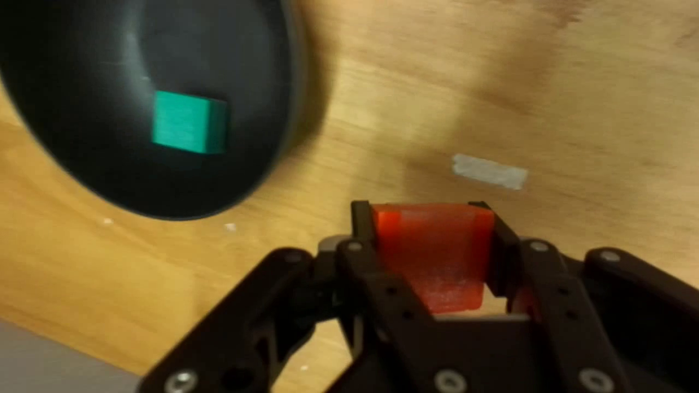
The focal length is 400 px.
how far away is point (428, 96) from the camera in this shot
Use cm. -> 22.9
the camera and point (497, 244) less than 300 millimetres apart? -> yes
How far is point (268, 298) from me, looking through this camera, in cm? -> 9.9
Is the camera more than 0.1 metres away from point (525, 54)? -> yes
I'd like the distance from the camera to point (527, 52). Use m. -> 0.208
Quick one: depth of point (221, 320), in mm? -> 91
